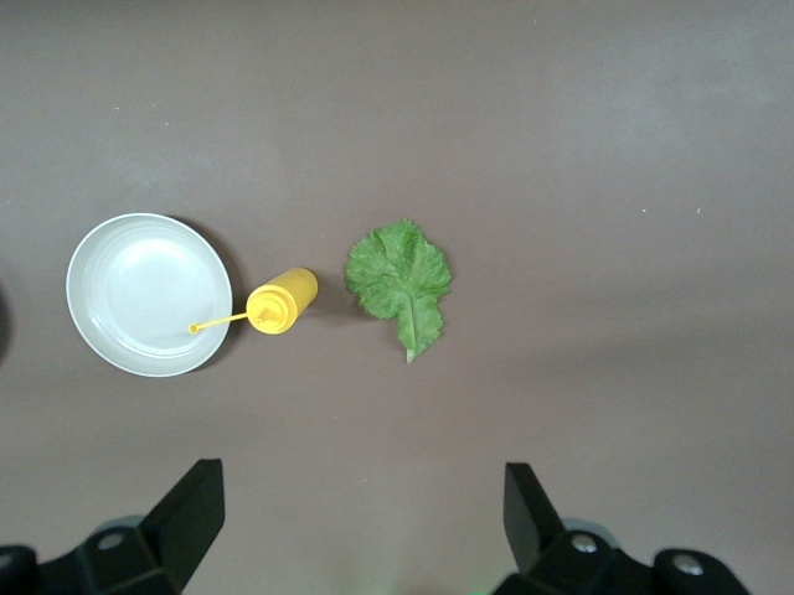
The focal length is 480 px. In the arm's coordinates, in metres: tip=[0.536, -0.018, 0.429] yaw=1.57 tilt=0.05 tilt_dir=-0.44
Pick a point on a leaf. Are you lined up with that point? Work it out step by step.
Leaf: at (400, 279)
Going straight down, the gripper lands at: (394, 295)
Gap right in the image ~ 0.008 m
Gap up in the image ~ 0.018 m
Image right, in the arm's axes = (cos(yaw), sin(yaw)) = (cos(1.57), sin(1.57)) = (0.001, 1.000)
Image up, in the arm's axes = (-sin(yaw), cos(yaw)) = (-1.000, 0.001)
Move = gap right * image right + gap up * image up = 0.008 * (0.001, 1.000) + 0.018 * (-1.000, 0.001) = (-0.018, 0.008) m
New position = tip + move = (0.536, -0.018) + (-0.018, 0.008) = (0.518, -0.010) m
Length of the move = sqrt((-0.018)**2 + 0.008**2) = 0.01970 m
Lined up (within 0.02 m)? 0.01970 < 0.02, so yes
